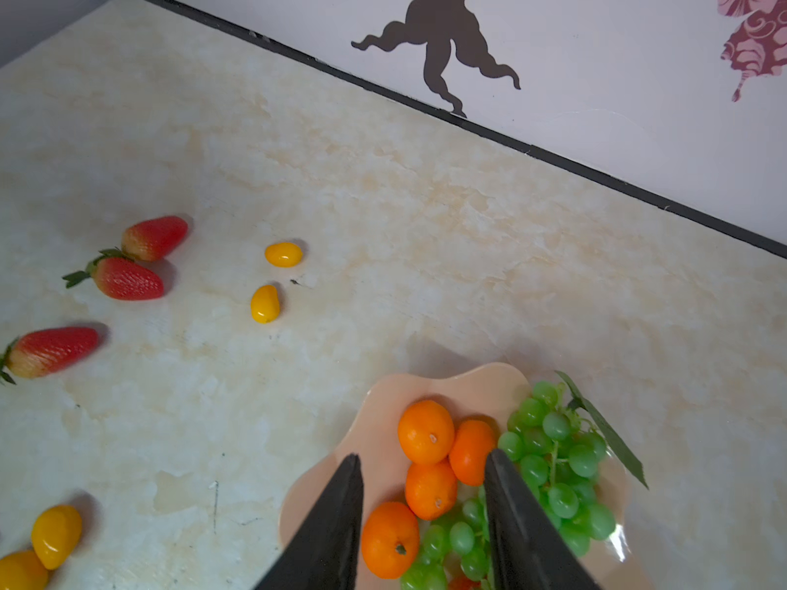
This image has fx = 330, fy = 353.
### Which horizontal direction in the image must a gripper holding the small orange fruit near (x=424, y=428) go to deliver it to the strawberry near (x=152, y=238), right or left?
left

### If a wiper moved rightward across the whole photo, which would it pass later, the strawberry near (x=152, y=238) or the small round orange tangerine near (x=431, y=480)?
the small round orange tangerine

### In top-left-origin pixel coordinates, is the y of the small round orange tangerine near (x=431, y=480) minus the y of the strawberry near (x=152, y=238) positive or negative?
positive

